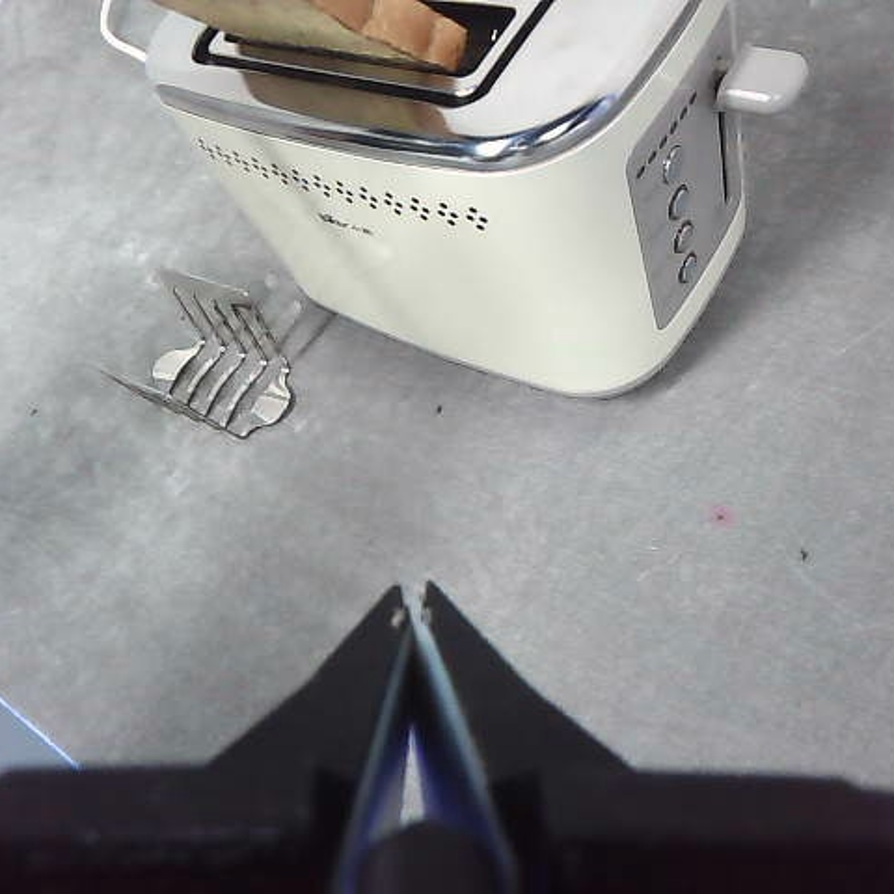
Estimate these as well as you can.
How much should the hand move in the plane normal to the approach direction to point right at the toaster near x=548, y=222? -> right by 0.049 m / up by 0.036 m
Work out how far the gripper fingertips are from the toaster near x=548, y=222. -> 0.222 m
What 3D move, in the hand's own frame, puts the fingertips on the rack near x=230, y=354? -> left by 0.118 m / down by 0.070 m / forward by 0.421 m
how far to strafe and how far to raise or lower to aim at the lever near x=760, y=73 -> right by 0.130 m / up by 0.087 m
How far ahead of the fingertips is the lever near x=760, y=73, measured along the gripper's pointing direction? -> 0.241 m
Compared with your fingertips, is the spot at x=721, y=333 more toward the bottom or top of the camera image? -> top
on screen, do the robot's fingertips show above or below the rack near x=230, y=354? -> below
